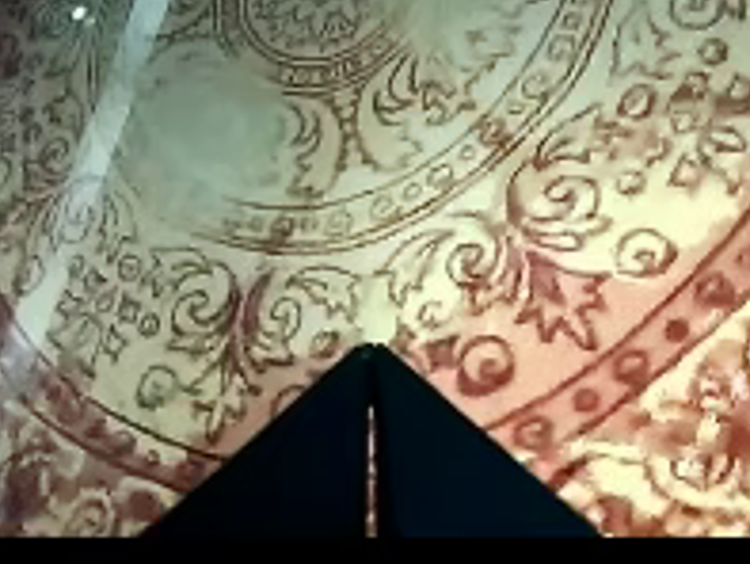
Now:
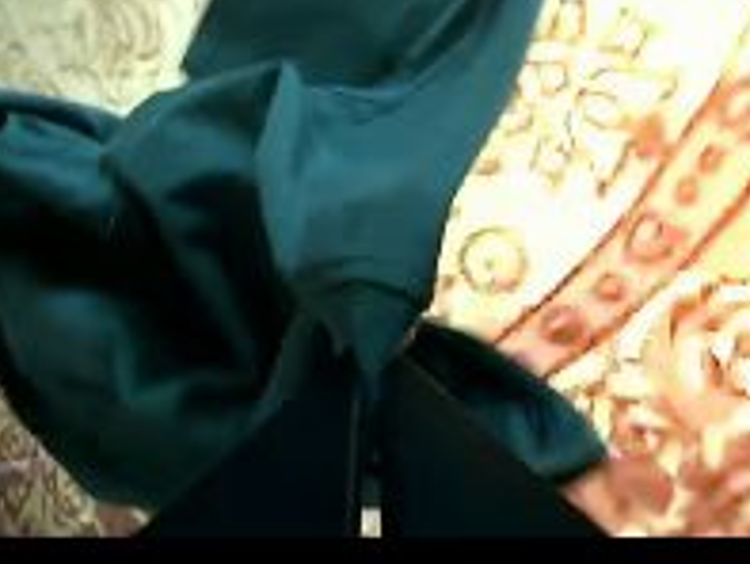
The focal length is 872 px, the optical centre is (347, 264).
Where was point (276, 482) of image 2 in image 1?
on the gripper
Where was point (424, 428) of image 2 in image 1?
on the gripper
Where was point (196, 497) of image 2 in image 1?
on the gripper
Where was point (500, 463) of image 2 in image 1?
on the gripper
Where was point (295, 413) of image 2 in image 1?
on the gripper
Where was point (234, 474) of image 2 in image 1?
on the gripper
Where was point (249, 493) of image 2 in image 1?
on the gripper
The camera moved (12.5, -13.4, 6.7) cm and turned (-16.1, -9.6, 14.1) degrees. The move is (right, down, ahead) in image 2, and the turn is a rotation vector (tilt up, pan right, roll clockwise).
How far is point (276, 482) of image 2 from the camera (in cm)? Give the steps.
Match in image 1: it moves with the camera, so can't triangulate
Depth by eye ≈ 10.9 cm
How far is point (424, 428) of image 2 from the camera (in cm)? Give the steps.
Match in image 1: it moves with the camera, so can't triangulate
Depth by eye ≈ 12.7 cm
